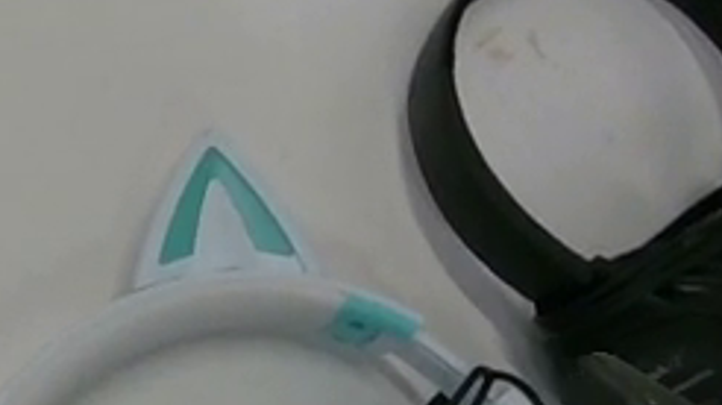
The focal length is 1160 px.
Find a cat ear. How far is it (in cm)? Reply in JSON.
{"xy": [218, 224], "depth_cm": 30.8}
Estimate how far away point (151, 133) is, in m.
0.330
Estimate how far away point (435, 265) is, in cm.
36.2
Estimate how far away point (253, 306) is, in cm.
30.8
